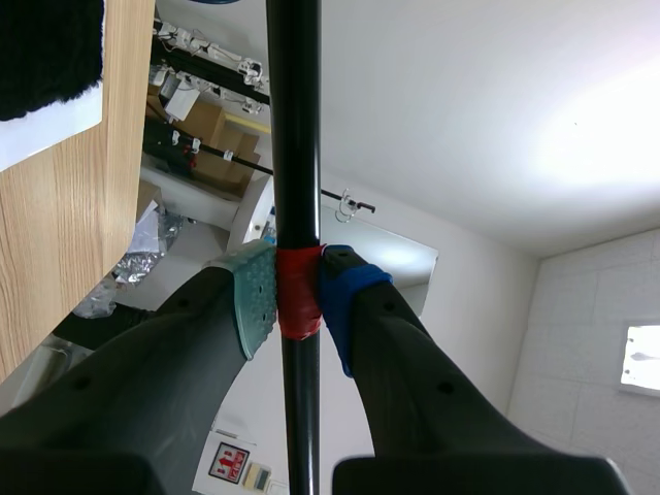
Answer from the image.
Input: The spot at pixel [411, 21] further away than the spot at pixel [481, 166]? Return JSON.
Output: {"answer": false}
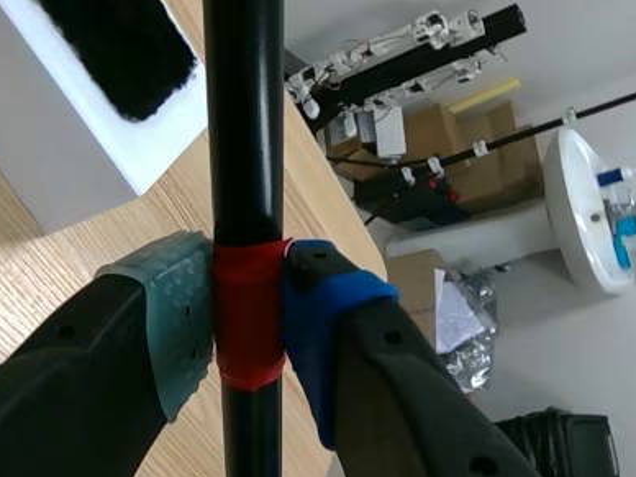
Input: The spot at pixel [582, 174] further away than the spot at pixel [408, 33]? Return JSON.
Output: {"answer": true}
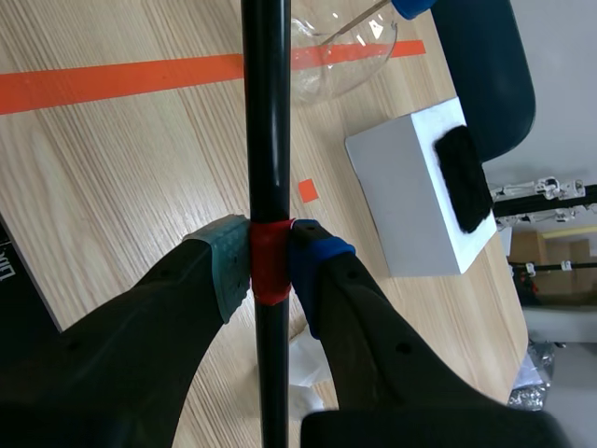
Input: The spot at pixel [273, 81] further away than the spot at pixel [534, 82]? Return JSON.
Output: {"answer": false}
